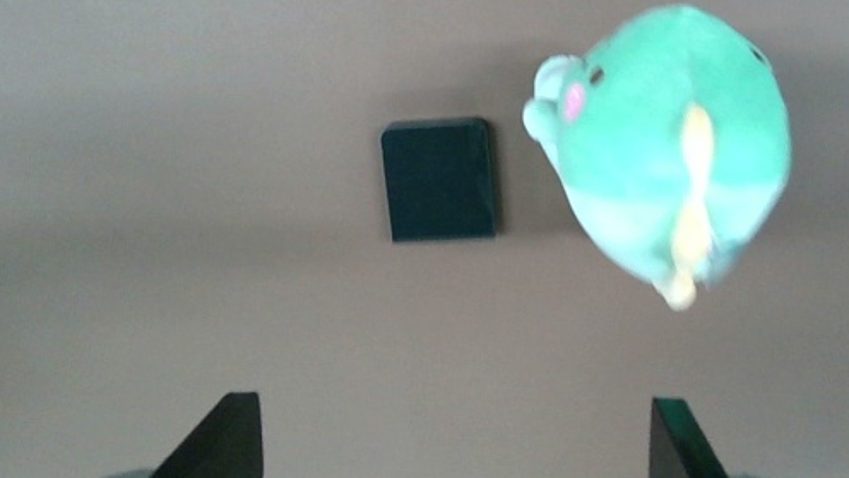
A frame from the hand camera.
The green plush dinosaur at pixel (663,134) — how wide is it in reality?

10.3 cm

